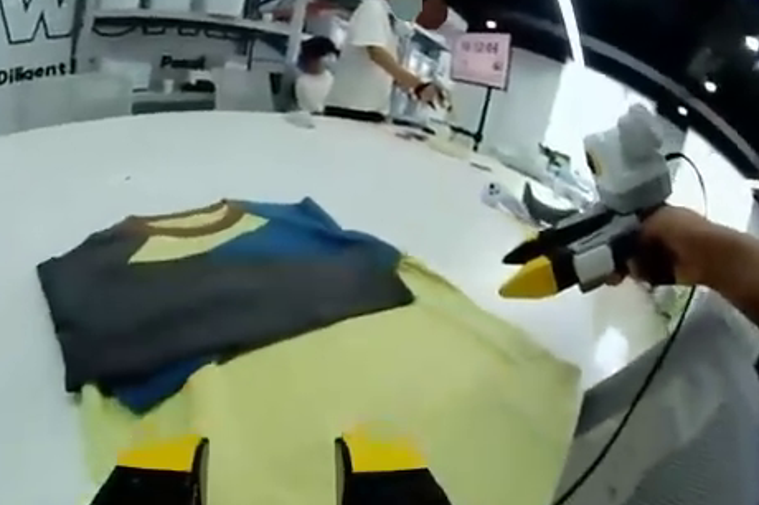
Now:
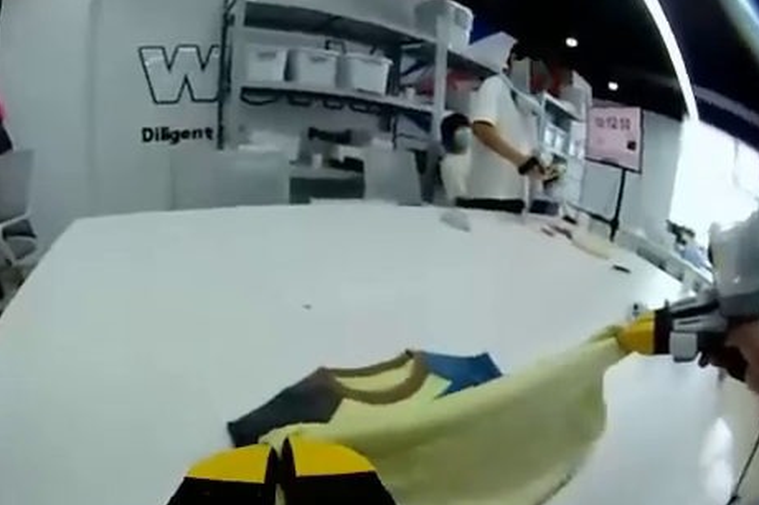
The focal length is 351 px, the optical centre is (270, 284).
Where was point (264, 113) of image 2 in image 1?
[118, 44]
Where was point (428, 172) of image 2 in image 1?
[282, 92]
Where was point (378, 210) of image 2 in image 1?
[223, 114]
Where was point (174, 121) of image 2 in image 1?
[28, 60]
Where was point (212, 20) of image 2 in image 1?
out of view
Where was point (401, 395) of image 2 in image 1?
[213, 229]
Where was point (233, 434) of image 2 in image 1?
[43, 282]
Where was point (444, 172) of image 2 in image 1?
[299, 91]
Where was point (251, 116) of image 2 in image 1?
[104, 48]
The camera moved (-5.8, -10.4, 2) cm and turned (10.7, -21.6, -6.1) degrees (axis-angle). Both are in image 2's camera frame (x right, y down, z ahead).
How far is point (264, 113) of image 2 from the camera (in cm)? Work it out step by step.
Match in image 1: (118, 44)
Lens distortion: too large to triangulate
Estimated depth ≈ 248.3 cm
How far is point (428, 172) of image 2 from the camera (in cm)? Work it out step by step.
Match in image 1: (282, 92)
Lens distortion: too large to triangulate
Estimated depth ≈ 236.3 cm
